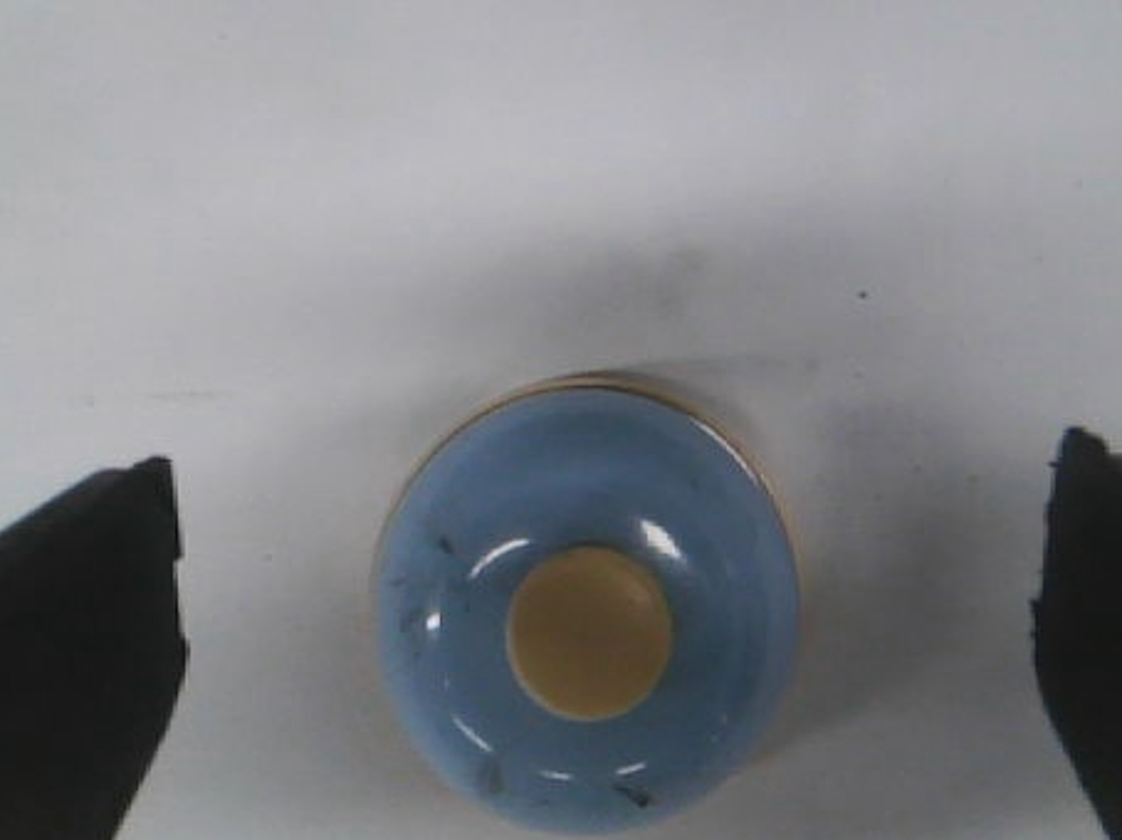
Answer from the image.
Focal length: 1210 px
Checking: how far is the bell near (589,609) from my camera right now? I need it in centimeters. Close to 15.2 centimeters.
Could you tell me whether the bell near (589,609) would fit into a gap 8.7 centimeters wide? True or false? True
